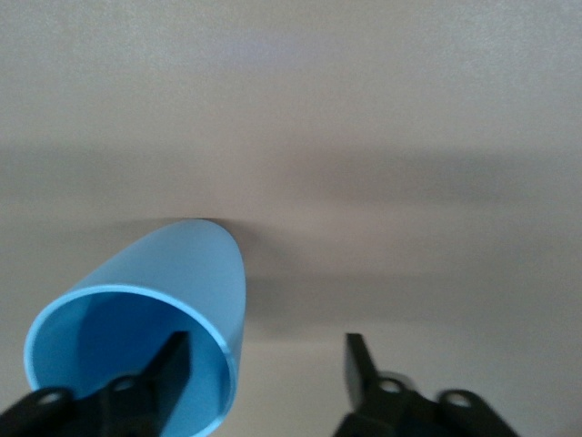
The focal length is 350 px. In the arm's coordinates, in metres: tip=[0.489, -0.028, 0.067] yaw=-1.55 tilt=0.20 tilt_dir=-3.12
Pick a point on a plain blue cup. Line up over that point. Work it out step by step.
Plain blue cup: at (178, 279)
Where the gripper would land: (275, 272)
Gap right in the picture ≈ -0.033 m
Gap up in the picture ≈ 0.043 m
Picture right, in the arm's axes = (cos(yaw), sin(yaw)) = (cos(-1.55), sin(-1.55)) = (0.021, -1.000)
Picture up, in the arm's axes = (-sin(yaw), cos(yaw)) = (1.000, 0.021)
Move = gap right × picture right + gap up × picture up = -0.033 × (0.021, -1.000) + 0.043 × (1.000, 0.021) = (0.042, 0.034) m
Target = tip + move = (0.489, -0.028) + (0.042, 0.034) = (0.531, 0.006) m
Length of the move = √(0.042² + 0.034²) = 0.054 m
Already lined up (within 0.02 m)? 0.054 ≥ 0.02, so no
